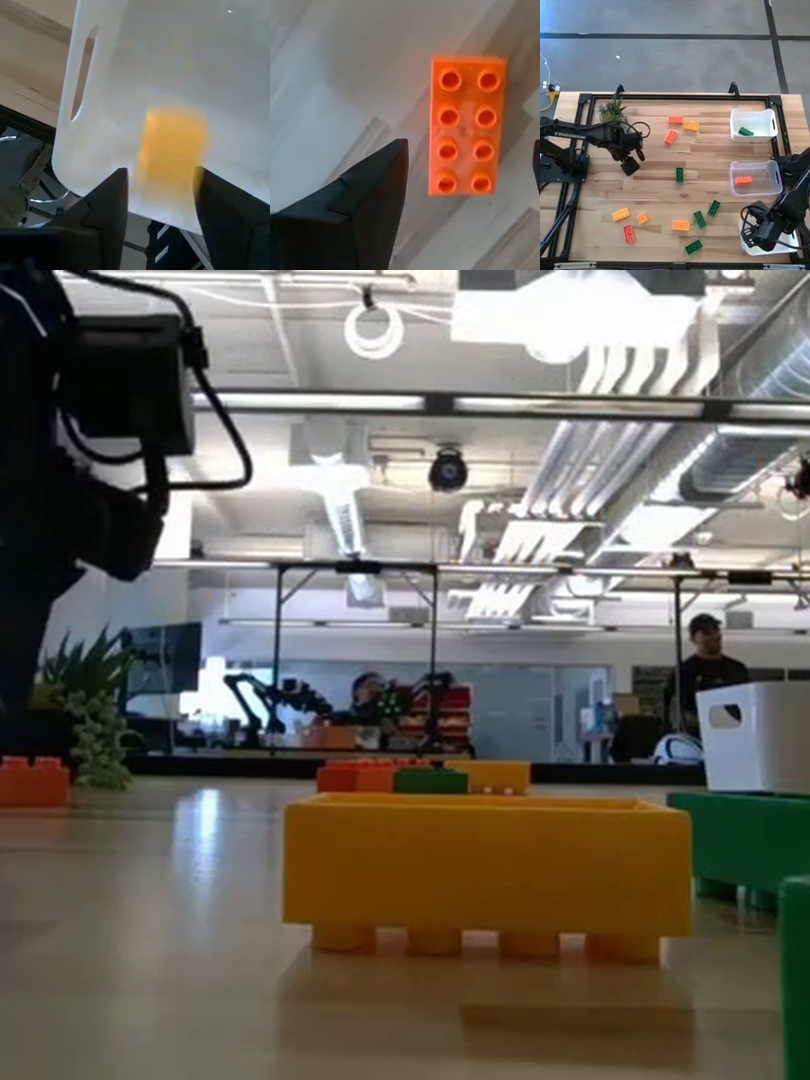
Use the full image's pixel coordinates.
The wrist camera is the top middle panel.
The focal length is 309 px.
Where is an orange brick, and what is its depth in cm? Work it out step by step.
Pixel: (466, 127)
Opposite edges: (465, 194), (469, 56)
Apparent size = sqrt((469 - 465)^2 + (194 - 56)^2) = 138 px
Physical size: about 6.4 cm
Depth = focal length * physical size / apparent size = 309 * 6.4 / 138 = 14.3 cm
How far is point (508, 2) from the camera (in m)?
0.14
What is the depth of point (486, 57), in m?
0.15
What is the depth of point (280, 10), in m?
0.14
